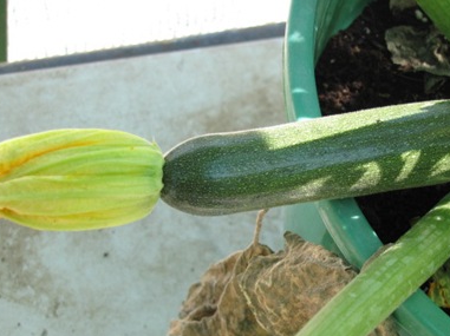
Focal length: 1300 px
| the zucchini seen at column 363, row 151 camera distance | 64.9 cm. |
| camera-to-thick plant stalk seen at column 365, row 307 distance | 60.4 cm. |
